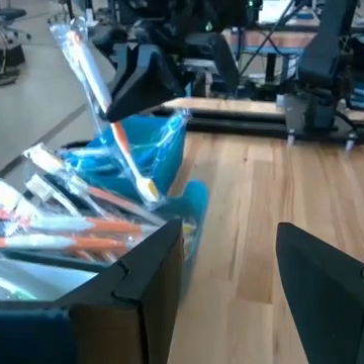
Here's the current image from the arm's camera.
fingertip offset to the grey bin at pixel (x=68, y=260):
12.4cm to the left; 10.0cm down; 14.3cm forward
